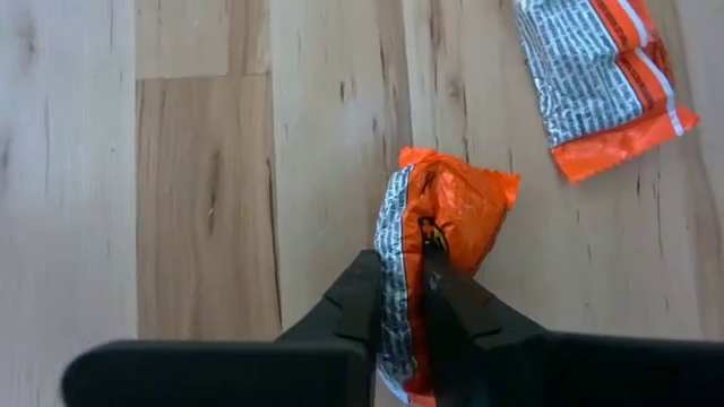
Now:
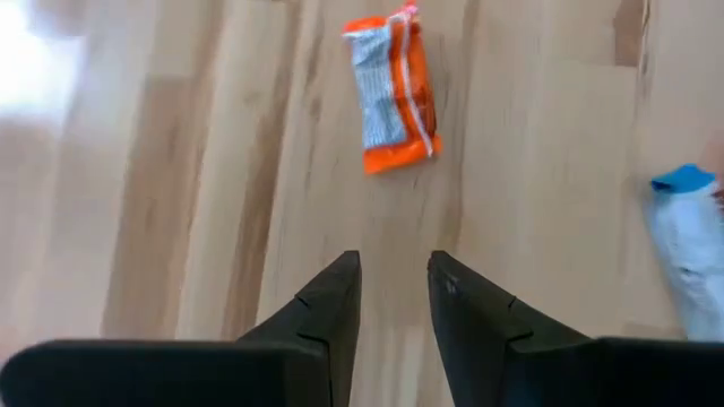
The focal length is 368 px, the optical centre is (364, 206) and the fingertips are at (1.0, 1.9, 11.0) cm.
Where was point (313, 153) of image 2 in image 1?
[469, 151]
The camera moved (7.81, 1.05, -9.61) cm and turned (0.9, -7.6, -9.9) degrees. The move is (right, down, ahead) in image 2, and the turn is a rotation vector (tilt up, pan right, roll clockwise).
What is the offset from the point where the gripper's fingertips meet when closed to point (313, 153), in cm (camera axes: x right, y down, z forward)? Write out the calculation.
Same point in image 1: (469, 151)
Lens distortion: small
With the camera's turn undone = (469, 151) rotated by (-0.9, 7.6, 9.9) degrees = (532, 178)
Shift in x = 532 − 313 = 219 px
Pixels from centre = 532 − 364 = 168 px
Depth = (focal length × move right − pixels from centre × move ahead) / shift = (368 × 7.81 − 168 × (-9.61)) / 219 = (2874.08 − (-1614.48)) / 219 = 4488.56 / 219 = 20.5 cm
Right of the camera = (x − centre x) × depth / focal length = (313 − 364) × 20.5 / 368 = -2.8 cm
Down from the camera = (y − centre y) × depth / focal length = (153 − 206) × 20.5 / 368 = -3.0 cm
Offset = (right, down, depth) − fingertips = (-2.8, -3.0, 20.5) − (1.0, 1.9, 11.0) = (-3.8, -4.9, 9.5) cm
Between the fingers? no
